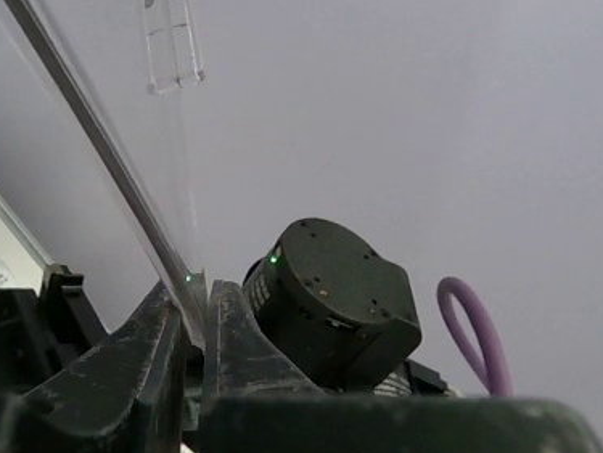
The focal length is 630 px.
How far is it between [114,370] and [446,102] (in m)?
0.573

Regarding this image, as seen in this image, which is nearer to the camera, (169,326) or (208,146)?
(169,326)

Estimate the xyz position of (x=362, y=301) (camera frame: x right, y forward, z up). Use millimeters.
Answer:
(24, 257, -30)

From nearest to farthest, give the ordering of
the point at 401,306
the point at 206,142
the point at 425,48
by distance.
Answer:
the point at 401,306 → the point at 425,48 → the point at 206,142

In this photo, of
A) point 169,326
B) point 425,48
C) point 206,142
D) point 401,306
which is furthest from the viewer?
point 206,142

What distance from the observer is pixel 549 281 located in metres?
0.697

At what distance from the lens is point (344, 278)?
0.261 m

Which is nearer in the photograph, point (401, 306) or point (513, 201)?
point (401, 306)

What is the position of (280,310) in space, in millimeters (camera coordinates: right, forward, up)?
(-9, 253, -34)

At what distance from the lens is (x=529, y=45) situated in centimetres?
58.8

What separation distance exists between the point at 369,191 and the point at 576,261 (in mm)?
223

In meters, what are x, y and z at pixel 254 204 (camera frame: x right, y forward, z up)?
(-0.051, 0.684, 0.024)

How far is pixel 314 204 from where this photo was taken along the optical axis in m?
0.677

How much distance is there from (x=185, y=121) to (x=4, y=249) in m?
0.232

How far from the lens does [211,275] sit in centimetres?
72.7

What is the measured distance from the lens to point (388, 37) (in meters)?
0.596

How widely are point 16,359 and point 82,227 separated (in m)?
0.490

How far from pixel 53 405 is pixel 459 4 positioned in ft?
1.886

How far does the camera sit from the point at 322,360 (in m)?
0.262

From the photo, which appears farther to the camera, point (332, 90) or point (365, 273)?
point (332, 90)

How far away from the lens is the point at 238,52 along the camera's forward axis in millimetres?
612

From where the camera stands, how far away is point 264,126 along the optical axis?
0.644 metres

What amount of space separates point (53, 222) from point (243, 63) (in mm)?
297
